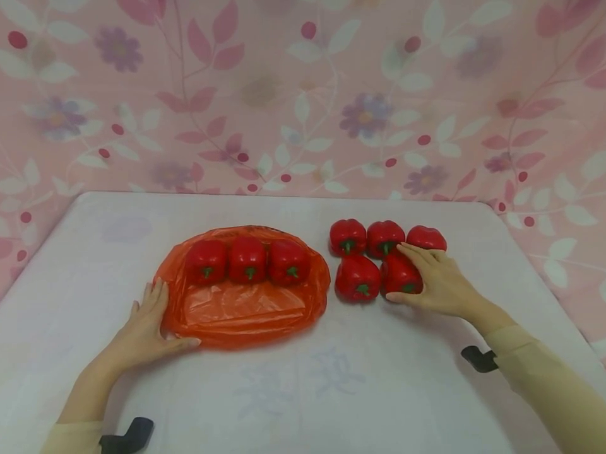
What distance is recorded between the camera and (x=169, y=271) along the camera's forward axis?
1.655 ft

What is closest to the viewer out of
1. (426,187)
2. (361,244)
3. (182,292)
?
(182,292)

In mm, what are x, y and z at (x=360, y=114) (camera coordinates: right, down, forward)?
(110, -239, 575)

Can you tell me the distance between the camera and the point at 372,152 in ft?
2.081

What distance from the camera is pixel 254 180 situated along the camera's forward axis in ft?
2.234

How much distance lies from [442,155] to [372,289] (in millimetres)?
366

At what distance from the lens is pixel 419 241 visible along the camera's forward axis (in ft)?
1.862

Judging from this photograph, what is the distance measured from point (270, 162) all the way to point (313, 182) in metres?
0.114

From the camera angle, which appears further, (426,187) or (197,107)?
(426,187)

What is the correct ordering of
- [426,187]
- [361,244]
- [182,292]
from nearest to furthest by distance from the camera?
[182,292]
[361,244]
[426,187]

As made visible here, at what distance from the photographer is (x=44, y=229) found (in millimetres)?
569

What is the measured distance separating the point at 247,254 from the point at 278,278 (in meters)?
0.071

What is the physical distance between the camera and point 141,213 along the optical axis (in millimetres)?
645

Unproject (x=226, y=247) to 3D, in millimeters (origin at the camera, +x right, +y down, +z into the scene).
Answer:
(-140, 42, 533)

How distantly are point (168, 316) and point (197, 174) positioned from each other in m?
0.363

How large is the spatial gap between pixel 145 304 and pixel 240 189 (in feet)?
1.162

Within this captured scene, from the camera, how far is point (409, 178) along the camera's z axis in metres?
0.690

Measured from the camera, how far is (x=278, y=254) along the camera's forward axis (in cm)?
51.3

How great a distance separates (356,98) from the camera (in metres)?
0.551

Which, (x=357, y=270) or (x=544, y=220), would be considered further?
(x=544, y=220)

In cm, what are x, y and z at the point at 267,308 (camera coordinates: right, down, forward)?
(-6.2, 15.9, 51.4)

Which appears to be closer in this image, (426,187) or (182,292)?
(182,292)

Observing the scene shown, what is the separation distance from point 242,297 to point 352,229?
0.819ft
